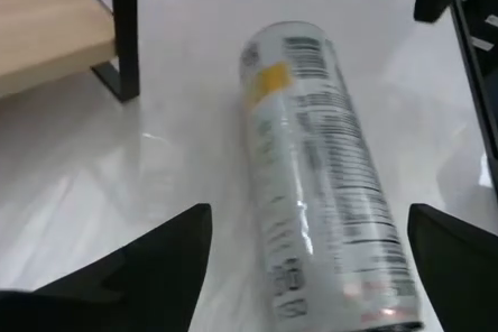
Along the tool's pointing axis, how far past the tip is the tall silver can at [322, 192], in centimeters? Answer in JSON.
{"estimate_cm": 3.1}
